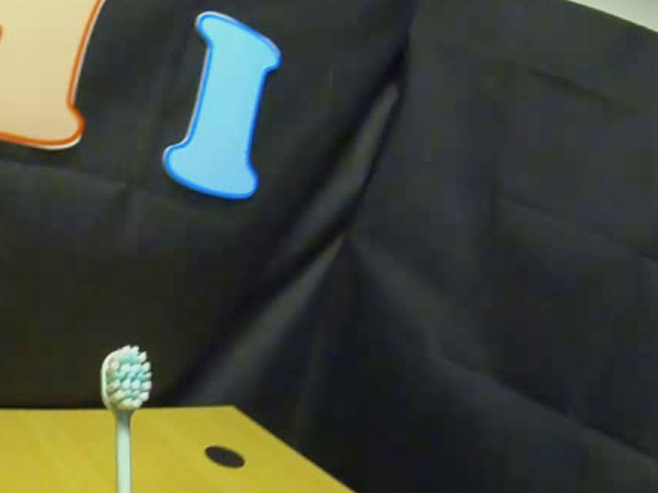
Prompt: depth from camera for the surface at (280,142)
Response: Depth: 28.2 in.

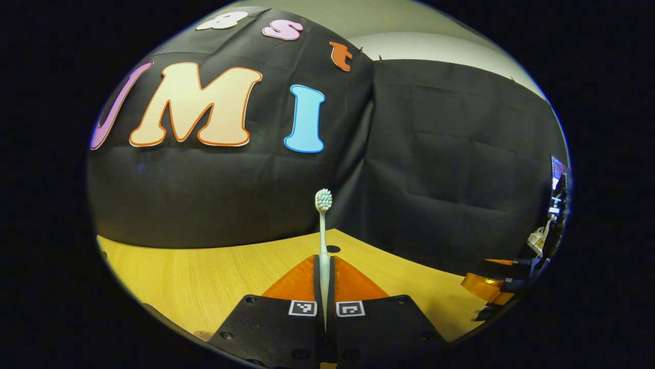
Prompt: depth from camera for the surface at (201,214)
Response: Depth: 13.3 in.

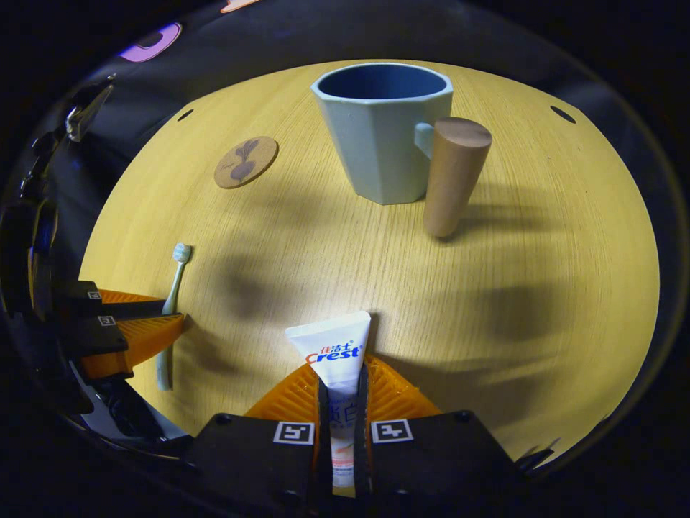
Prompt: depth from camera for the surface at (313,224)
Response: Depth: 6.3 in.

